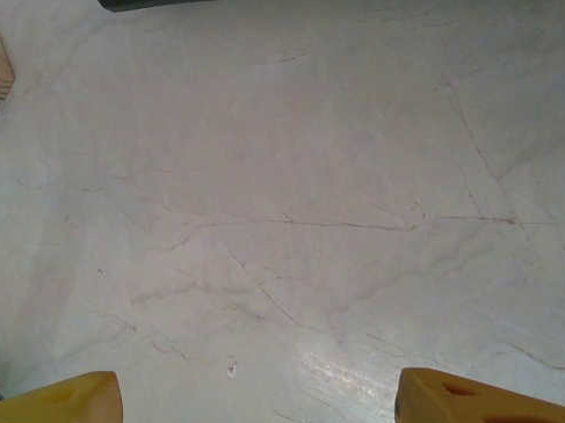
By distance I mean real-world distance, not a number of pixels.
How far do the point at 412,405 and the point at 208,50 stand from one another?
0.746 ft

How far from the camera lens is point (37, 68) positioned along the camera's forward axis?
0.380 metres

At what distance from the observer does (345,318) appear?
0.689ft

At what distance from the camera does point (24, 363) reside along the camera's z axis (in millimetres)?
397

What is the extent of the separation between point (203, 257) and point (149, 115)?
10.3 centimetres

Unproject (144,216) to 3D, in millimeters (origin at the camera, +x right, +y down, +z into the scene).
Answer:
(-91, 3, 295)

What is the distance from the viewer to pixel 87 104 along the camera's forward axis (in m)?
0.334

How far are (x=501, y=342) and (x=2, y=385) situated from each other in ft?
1.499

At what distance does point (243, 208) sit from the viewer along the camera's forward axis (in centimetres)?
24.5

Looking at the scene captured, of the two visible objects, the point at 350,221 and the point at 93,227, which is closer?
the point at 350,221

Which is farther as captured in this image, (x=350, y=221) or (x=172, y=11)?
(x=172, y=11)

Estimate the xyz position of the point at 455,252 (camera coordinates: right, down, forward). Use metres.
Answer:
(0.067, 0.016, 0.182)

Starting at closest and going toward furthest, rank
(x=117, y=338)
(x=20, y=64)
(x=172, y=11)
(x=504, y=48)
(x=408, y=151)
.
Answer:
(x=504, y=48) → (x=408, y=151) → (x=172, y=11) → (x=117, y=338) → (x=20, y=64)

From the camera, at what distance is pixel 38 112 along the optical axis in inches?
14.93

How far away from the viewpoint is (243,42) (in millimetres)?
246

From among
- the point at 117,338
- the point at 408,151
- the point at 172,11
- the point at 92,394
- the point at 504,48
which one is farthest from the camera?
the point at 117,338

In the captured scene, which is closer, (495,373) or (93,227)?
(495,373)

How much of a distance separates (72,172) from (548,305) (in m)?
0.323

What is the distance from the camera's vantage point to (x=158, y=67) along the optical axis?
0.287m

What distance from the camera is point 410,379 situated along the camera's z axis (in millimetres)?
87

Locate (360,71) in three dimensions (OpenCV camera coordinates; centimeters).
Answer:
(3.4, -6.2, 20.6)

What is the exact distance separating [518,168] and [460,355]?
0.243ft

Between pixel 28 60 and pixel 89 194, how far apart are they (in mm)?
156
